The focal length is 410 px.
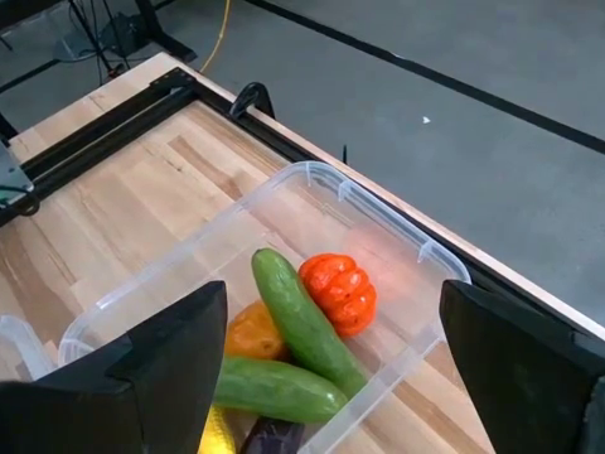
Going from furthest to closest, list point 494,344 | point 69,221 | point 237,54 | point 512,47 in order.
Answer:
point 237,54 > point 512,47 > point 69,221 > point 494,344

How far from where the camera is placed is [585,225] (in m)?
1.431

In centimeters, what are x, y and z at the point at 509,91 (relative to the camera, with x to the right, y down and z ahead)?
(97.1, -63.4, 191.2)

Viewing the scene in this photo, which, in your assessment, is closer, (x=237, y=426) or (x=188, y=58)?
(x=237, y=426)

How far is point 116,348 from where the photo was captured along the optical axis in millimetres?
69

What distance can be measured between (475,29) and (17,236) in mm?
2423

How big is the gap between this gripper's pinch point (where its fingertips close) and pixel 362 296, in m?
0.271

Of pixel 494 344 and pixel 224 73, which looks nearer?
pixel 494 344

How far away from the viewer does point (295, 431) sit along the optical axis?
13.25 inches

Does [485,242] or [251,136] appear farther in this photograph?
[485,242]

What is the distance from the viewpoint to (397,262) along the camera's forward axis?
1.496ft

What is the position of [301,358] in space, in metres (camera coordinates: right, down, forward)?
(0.000, 0.112, 0.347)

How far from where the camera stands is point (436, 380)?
0.380 metres

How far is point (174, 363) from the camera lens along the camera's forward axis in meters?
0.072

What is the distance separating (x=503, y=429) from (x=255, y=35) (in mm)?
2753

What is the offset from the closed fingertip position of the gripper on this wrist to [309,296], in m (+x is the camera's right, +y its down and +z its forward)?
(-0.005, 0.041, 0.245)

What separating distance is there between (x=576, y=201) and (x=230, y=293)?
151.1 centimetres

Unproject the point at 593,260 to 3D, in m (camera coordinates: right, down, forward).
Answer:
(0.965, 0.111, 1.350)

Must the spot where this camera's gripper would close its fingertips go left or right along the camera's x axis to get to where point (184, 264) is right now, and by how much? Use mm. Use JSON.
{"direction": "left", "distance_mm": 152}

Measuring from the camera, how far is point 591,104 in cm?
178.9

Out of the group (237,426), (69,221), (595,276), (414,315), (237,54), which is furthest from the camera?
(237,54)

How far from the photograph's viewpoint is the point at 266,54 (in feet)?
7.828

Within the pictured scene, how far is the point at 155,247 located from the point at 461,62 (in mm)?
2059

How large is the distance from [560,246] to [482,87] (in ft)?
3.032

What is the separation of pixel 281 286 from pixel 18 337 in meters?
0.198

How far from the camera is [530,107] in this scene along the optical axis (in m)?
1.829

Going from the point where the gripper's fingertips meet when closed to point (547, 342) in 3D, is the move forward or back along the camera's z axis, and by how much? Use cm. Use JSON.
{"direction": "back", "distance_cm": 3.9}
